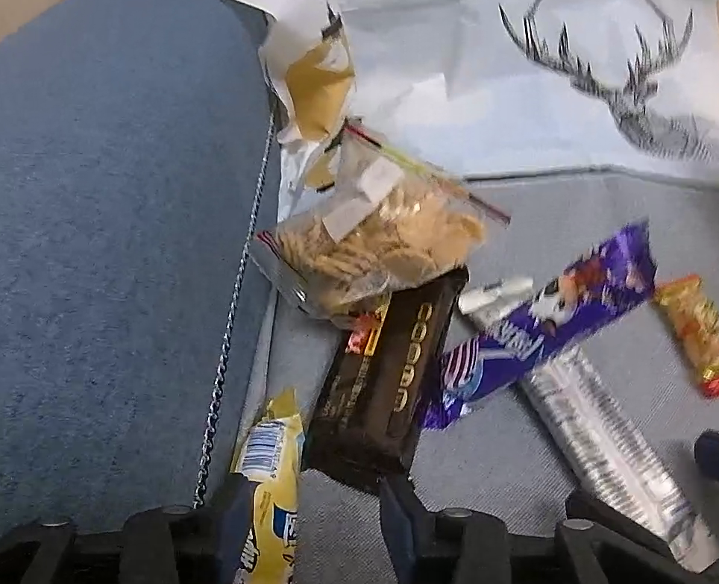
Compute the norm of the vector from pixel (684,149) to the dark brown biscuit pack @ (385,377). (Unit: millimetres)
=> 284 millimetres
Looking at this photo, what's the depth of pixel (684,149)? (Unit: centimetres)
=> 34.1 centimetres
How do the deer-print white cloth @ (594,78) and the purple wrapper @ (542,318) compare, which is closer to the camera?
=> the purple wrapper
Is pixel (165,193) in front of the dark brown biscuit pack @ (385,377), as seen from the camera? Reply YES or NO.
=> YES
